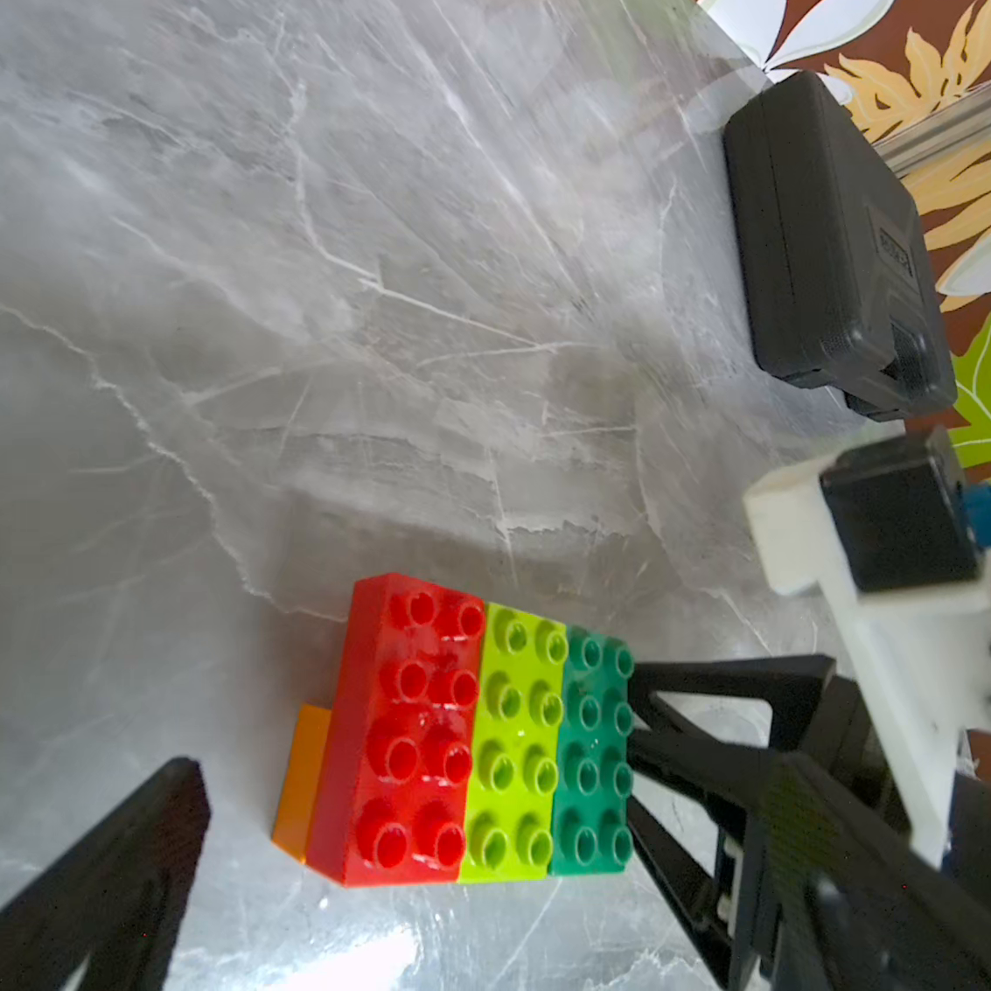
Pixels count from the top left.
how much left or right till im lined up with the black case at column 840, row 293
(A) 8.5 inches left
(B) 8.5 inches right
B
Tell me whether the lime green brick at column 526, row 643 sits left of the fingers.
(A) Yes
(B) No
B
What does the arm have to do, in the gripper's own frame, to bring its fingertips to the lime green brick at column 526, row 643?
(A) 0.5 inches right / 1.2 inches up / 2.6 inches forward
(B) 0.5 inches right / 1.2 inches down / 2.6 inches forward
B
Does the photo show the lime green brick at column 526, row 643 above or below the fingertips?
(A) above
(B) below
A
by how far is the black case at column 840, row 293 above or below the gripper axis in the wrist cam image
0.4 inches up
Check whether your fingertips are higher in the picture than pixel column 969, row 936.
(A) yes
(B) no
A
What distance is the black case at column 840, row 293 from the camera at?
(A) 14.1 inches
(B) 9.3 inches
A
